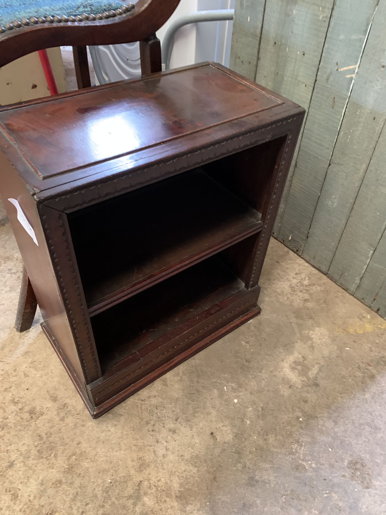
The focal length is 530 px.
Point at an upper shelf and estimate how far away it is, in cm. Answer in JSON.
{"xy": [155, 235], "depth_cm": 112.9}
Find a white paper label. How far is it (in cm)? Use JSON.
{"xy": [24, 220], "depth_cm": 92.6}
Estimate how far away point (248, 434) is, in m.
1.170
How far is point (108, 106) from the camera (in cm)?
99.6
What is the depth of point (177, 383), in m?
1.247
